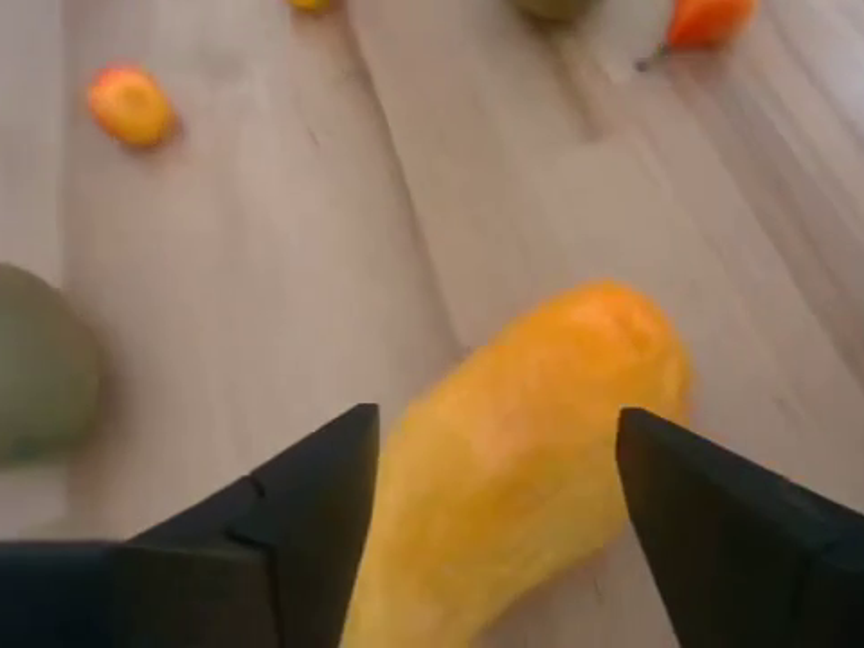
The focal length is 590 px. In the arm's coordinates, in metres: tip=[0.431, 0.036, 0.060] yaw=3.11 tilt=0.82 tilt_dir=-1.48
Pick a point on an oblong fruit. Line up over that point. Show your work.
Oblong fruit: at (512, 449)
Where the gripper would land: (518, 459)
Offset right in the picture: about -0.001 m
Offset up in the picture: about 0.003 m
Picture right, in the arm's axes = (cos(yaw), sin(yaw)) = (cos(3.11), sin(3.11)) = (-1.000, 0.032)
Picture up, in the arm's axes = (-sin(yaw), cos(yaw)) = (-0.032, -1.000)
Move = offset right * picture right + offset up * picture up = -0.001 * (-1.000, 0.032) + 0.003 * (-0.032, -1.000) = (0.001, -0.003) m
Target = tip + move = (0.431, 0.036) + (0.001, -0.003) = (0.432, 0.033) m
Distance to move = sqrt(0.001^2 + (-0.003)^2) = 0.003 m
Lined up already (within 0.02 m)? 0.003 < 0.02, so yes
